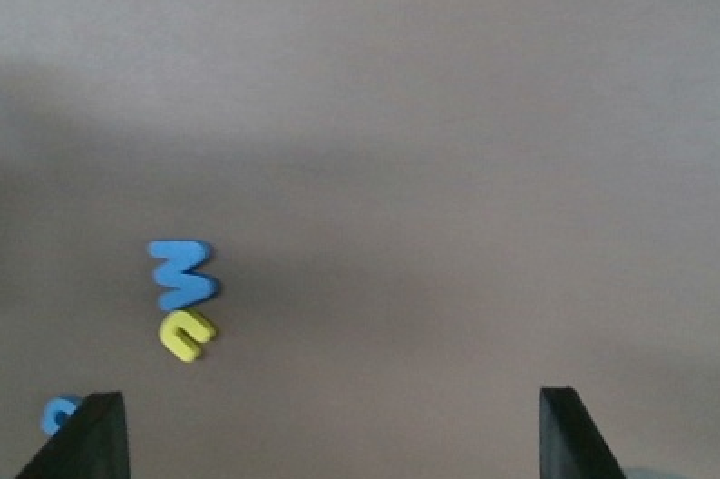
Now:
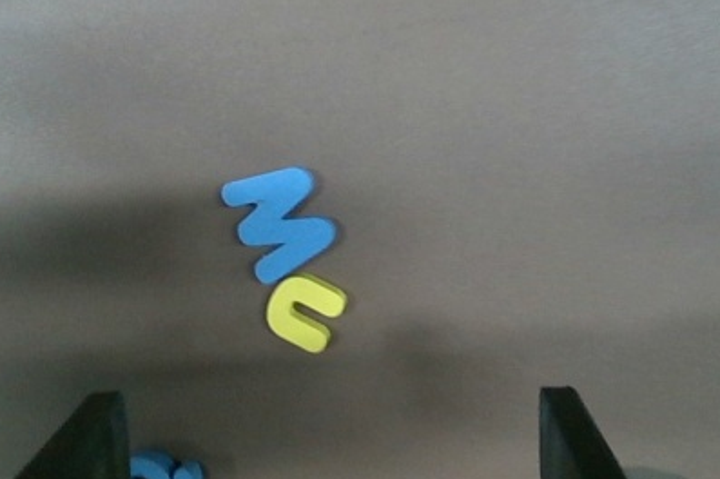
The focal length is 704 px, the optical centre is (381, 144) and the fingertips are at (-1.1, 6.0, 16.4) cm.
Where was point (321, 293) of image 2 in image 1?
[197, 326]
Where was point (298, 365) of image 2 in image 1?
[173, 366]
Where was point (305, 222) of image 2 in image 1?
[198, 277]
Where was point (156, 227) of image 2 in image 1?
[89, 257]
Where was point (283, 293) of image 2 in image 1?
[172, 319]
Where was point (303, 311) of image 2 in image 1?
[183, 334]
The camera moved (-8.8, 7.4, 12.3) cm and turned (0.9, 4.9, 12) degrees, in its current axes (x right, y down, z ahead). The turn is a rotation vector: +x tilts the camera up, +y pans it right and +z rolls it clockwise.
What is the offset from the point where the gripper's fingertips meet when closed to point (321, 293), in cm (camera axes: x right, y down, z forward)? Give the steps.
Same point in image 1: (197, 326)
Lens distortion: small
With the camera's turn undone = (197, 326) rotated by (-0.9, -4.9, -12) degrees = (175, 384)
Disparity in x = 175 − 321 = -146 px
Pixels from centre = 175 − 381 = -206 px
Depth = (focal length × move right − pixels from centre × move ahead) ÷ disparity = (704 × (-8.8) − (-206) × 12.3) ÷ (-146) = (-6195.2 − (-2533.8)) ÷ (-146) = -3661.4 ÷ (-146) = 25.1 cm
Right of the camera = (x − centre x) × depth ÷ focal length = (321 − 381) × 25.1 ÷ 704 = -2.1 cm
Down from the camera = (y − centre y) × depth ÷ focal length = (293 − 144) × 25.1 ÷ 704 = 5.3 cm
Offset = (right, down, depth) − fingertips = (-2.1, 5.3, 25.1) − (-1.1, 6.0, 16.4) = (-1.0, -0.7, 8.7) cm
Would the fingertips close on that exact spot? no
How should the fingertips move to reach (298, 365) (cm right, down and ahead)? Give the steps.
Same point in image 1: (173, 366)
Lens distortion: small
With the camera's turn undone = (173, 366) rotated by (-0.9, -4.9, -12) degrees = (159, 430)
Disparity in x = 159 − 298 = -139 px
Pixels from centre = 159 − 381 = -222 px
Depth = (focal length × move right − pixels from centre × move ahead) ÷ disparity = (704 × (-8.8) − (-222) × 12.3) ÷ (-139) = (-6195.2 − (-2730.6)) ÷ (-139) = -3464.6 ÷ (-139) = 24.9 cm
Right of the camera = (x − centre x) × depth ÷ focal length = (298 − 381) × 24.9 ÷ 704 = -2.9 cm
Down from the camera = (y − centre y) × depth ÷ focal length = (365 − 144) × 24.9 ÷ 704 = 7.8 cm
Offset = (right, down, depth) − fingertips = (-2.9, 7.8, 24.9) − (-1.1, 6.0, 16.4) = (-1.8, 1.8, 8.5) cm
Would the fingertips close on that exact spot? no
